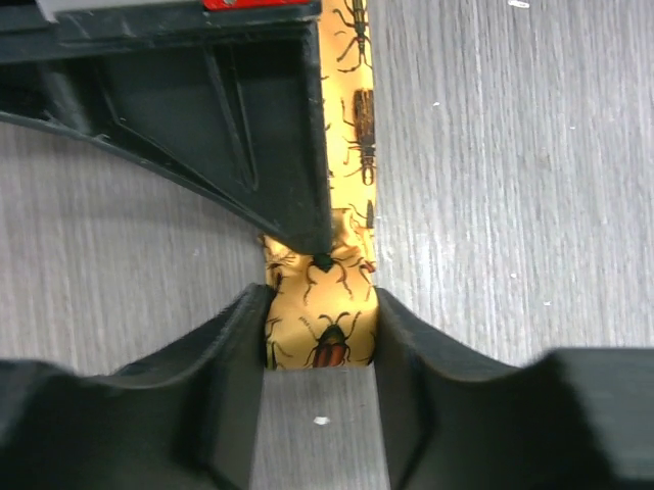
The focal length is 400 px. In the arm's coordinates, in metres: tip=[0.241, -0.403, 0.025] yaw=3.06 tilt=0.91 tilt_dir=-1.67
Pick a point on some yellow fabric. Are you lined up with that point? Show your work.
Yellow fabric: at (321, 326)
Spot straight below the gripper: (318, 296)
Gap right in the picture ≈ 0.001 m
Gap up in the picture ≈ -0.008 m
Picture right, in the arm's axes = (cos(yaw), sin(yaw)) = (cos(3.06), sin(3.06)) = (-0.997, 0.082)
Picture up, in the arm's axes = (-sin(yaw), cos(yaw)) = (-0.082, -0.997)
Move = gap right · picture right + gap up · picture up = 0.001 · (-0.997, 0.082) + (-0.008) · (-0.082, -0.997) = (0.000, 0.008) m
Goal = tip + move = (0.241, -0.403) + (0.000, 0.008) = (0.241, -0.395) m
Length of the move = √(0.000² + 0.008²) = 0.008 m
Lined up (within 0.02 m)? 0.008 < 0.02, so yes
